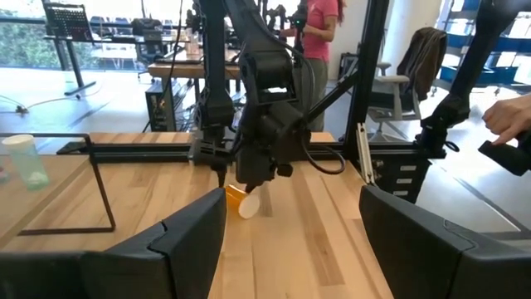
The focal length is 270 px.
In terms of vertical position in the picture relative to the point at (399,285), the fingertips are further up.
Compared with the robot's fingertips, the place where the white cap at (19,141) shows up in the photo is higher.
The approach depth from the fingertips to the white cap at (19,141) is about 18.0 cm.
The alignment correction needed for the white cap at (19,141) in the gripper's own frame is 28.3 cm to the left and 3.3 cm down.
